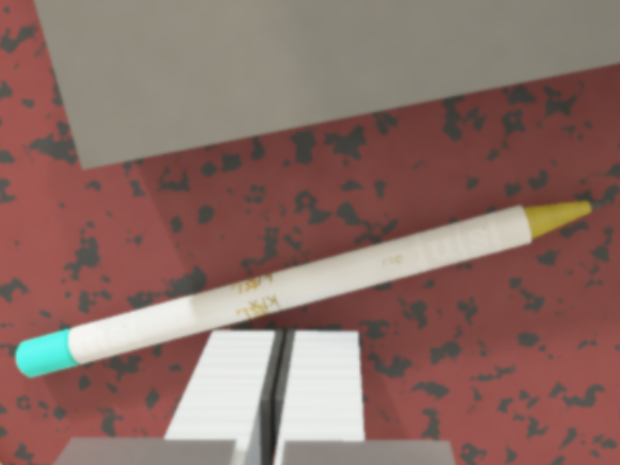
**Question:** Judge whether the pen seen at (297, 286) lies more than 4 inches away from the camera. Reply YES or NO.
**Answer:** YES

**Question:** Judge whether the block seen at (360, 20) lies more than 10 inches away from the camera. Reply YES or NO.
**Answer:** NO

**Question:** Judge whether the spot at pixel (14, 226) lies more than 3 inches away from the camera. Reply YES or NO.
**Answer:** YES

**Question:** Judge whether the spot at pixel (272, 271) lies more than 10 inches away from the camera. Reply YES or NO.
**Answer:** NO

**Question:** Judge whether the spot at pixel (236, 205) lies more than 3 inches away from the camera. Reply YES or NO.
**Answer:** YES

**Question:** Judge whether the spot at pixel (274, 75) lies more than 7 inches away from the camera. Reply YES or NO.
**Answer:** NO

